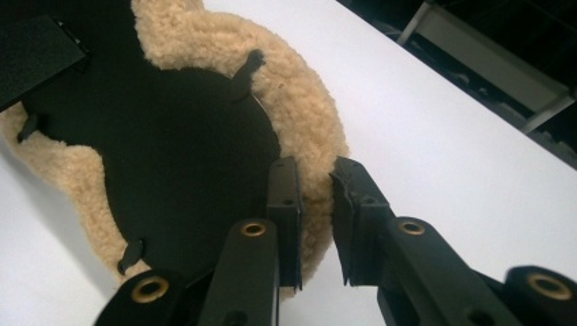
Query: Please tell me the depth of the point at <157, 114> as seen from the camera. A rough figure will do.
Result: 135 mm
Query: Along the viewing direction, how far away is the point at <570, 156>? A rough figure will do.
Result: 1707 mm
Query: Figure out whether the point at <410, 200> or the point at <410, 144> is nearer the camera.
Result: the point at <410, 200>
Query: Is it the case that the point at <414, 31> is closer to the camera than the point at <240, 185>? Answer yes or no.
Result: no
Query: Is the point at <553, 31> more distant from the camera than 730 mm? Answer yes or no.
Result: yes
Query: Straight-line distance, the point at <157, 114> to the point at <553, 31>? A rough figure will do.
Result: 1817 mm
